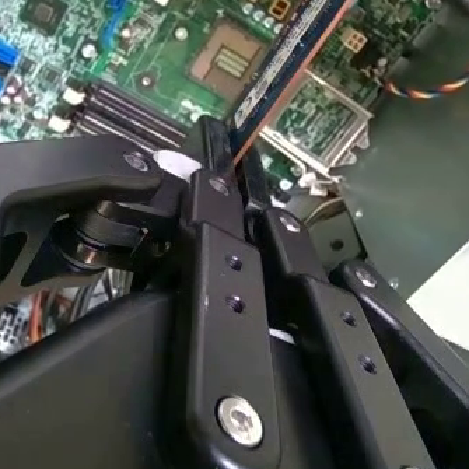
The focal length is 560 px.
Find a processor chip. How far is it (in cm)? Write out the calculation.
Position in the image: (223, 67)
Endpoints: (210, 88), (246, 33)
Span in pixels = sqrt((246 - 210)^2 + (88 - 33)^2) = 66 px
Real span ≈ 4.0 cm
Depth = focal length * real span / span in pixels = 560 * 4.0 / 66 = 33.9 cm
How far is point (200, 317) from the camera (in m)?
0.076
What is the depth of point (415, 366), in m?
0.099
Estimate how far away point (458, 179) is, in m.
0.257
